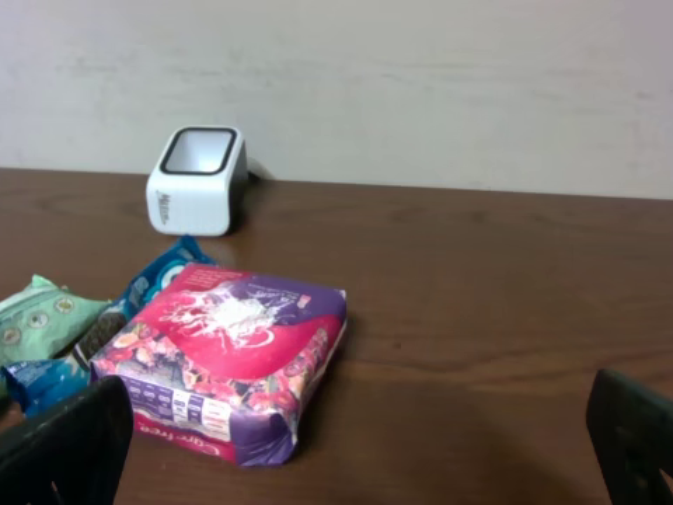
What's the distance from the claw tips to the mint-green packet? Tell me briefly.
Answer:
From the end effector fingertips to the mint-green packet it is 312 mm.
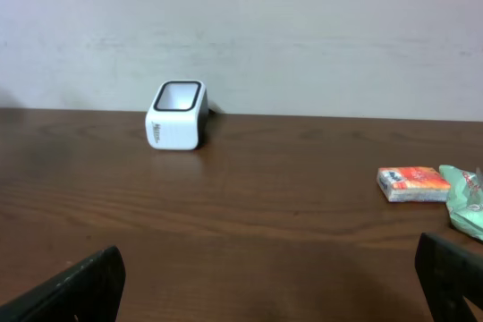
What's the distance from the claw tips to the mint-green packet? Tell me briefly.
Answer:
From the end effector fingertips to the mint-green packet it is 311 mm.
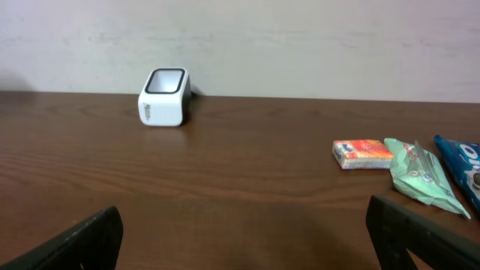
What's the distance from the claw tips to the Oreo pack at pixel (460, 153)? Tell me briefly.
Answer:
From the end effector fingertips to the Oreo pack at pixel (460, 153) it is 404 mm.
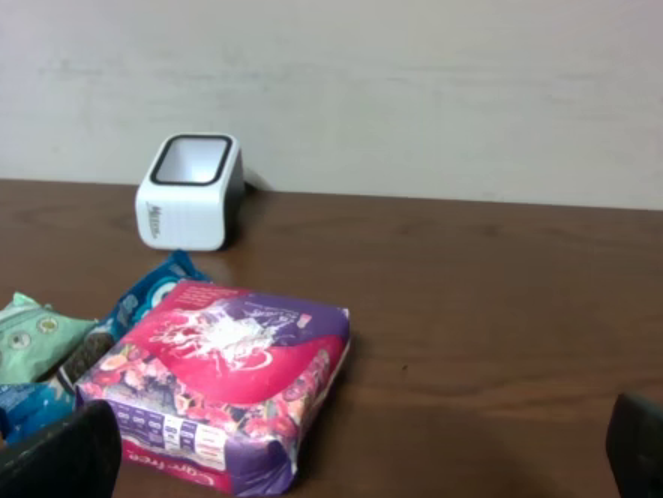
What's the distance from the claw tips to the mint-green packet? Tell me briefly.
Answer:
From the end effector fingertips to the mint-green packet it is 313 mm.
